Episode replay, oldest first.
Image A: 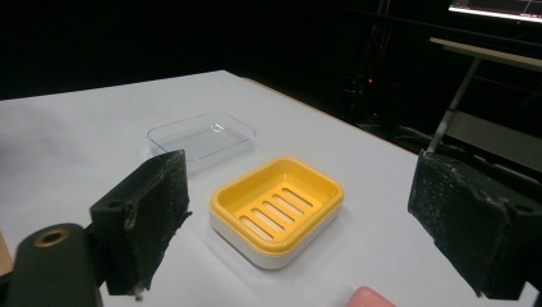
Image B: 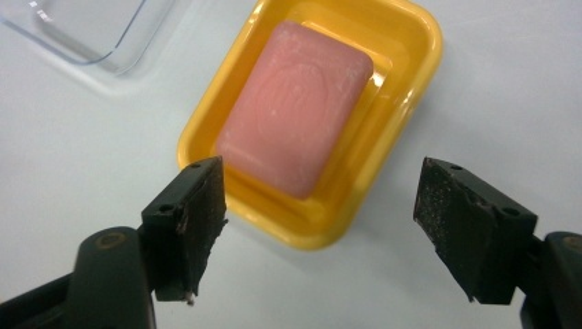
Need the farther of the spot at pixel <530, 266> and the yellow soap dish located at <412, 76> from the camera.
the yellow soap dish located at <412, 76>

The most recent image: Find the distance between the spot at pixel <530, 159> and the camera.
16 centimeters

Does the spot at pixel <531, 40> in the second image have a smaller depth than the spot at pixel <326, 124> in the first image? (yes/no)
yes

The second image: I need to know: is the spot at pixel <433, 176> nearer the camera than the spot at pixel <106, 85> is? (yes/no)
yes

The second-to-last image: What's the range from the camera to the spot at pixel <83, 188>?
30 centimeters

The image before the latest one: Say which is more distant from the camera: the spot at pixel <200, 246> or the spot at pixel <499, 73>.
the spot at pixel <499, 73>

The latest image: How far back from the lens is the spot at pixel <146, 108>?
19 centimeters

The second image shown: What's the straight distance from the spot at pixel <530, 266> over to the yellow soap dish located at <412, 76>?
10 centimeters

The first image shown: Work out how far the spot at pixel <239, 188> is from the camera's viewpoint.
29 centimeters

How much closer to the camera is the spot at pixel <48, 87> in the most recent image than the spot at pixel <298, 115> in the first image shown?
35 centimeters

